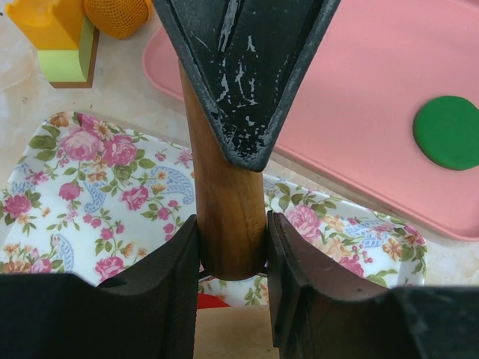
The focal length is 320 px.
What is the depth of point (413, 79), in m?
0.27
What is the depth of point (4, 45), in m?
0.28
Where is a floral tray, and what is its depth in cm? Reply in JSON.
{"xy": [95, 203], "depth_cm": 24.0}
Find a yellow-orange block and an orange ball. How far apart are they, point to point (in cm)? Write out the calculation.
Yellow-orange block: at (49, 19), depth ≈ 21.8 cm
Orange ball: at (117, 16), depth ≈ 25.3 cm
Gap in the image plane ≈ 3.9 cm
Depth gap = 25.3 - 21.8 = 3.5 cm
Total distance = sqrt(gap in the image plane^2 + depth gap^2) = sqrt(3.9^2 + 3.5^2) = 5.2 cm
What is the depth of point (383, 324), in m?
0.04
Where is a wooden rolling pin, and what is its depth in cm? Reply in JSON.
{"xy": [230, 191], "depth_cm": 11.2}
